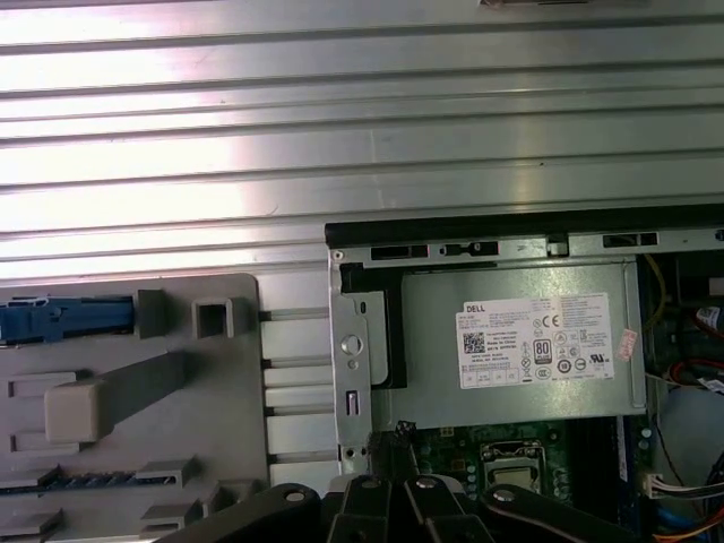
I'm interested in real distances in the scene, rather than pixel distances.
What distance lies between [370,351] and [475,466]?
205 millimetres

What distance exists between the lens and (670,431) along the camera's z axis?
1.194 feet

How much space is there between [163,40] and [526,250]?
0.35 metres

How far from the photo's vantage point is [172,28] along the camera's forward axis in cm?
37.8

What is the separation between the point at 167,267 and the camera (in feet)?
1.23

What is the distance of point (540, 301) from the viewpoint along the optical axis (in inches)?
8.67

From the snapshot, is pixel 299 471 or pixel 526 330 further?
pixel 299 471

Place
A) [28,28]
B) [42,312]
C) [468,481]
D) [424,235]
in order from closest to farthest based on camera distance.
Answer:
[424,235] < [42,312] < [468,481] < [28,28]

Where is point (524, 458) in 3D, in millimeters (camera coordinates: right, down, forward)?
(129, 145, 353)

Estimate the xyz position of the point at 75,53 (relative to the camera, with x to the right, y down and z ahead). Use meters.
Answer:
(-0.244, -0.190, 0.376)

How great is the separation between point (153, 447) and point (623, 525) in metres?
0.38

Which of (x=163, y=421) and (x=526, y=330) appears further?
(x=163, y=421)

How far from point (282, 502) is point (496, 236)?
0.505ft

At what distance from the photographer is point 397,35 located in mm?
383

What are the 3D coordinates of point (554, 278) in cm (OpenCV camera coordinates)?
(9.5, 0.1, 22.0)

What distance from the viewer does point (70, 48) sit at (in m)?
0.38

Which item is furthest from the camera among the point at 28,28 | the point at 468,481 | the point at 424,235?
the point at 28,28

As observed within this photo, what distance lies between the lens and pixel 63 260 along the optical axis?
1.221 ft

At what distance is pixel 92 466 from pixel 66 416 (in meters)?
0.17

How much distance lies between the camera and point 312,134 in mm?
380

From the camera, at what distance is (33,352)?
359mm

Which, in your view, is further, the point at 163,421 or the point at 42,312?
the point at 163,421

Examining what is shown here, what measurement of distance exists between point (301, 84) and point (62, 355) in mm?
299
